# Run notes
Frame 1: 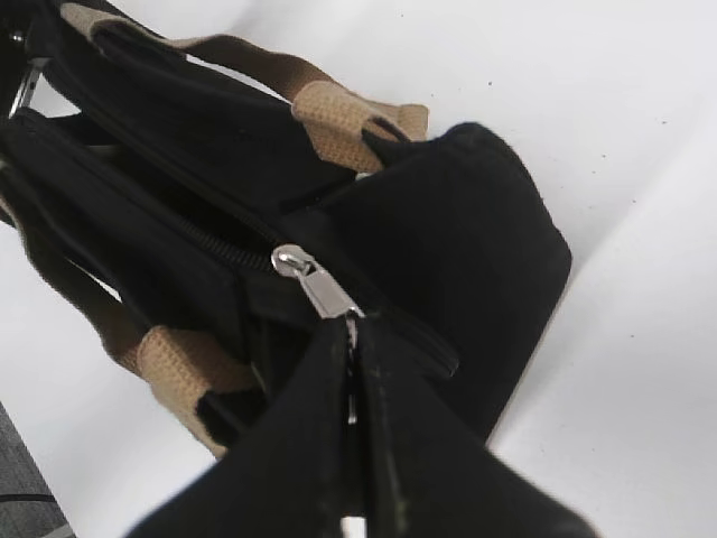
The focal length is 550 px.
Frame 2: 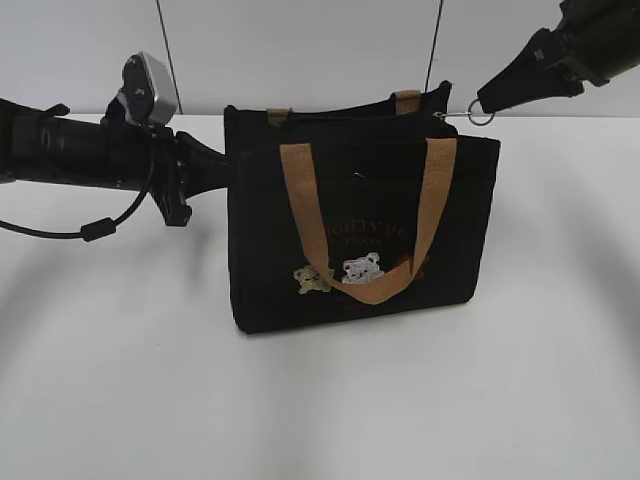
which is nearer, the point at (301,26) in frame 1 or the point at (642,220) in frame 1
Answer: the point at (642,220) in frame 1
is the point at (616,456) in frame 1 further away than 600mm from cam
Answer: no
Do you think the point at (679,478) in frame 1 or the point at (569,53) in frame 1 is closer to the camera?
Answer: the point at (679,478) in frame 1
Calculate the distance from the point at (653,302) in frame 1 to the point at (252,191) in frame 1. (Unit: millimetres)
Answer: ~210mm
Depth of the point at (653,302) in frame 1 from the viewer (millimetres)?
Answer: ~271mm
